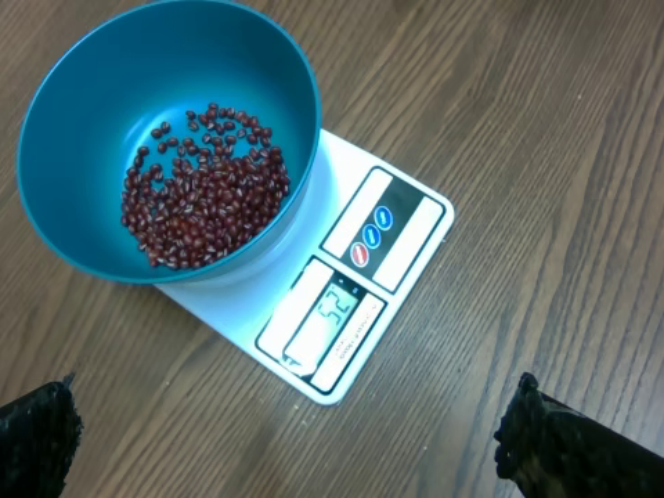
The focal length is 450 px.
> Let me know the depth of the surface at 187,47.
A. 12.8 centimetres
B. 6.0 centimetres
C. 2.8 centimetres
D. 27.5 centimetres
D.
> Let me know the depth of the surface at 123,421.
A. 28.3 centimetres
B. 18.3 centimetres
A.
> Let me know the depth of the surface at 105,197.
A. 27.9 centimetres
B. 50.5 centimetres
A.
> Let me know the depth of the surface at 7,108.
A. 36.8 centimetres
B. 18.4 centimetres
A.
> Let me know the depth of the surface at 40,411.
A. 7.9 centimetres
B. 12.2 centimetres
A.
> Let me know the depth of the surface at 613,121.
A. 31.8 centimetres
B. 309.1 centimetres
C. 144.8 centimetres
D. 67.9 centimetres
A.
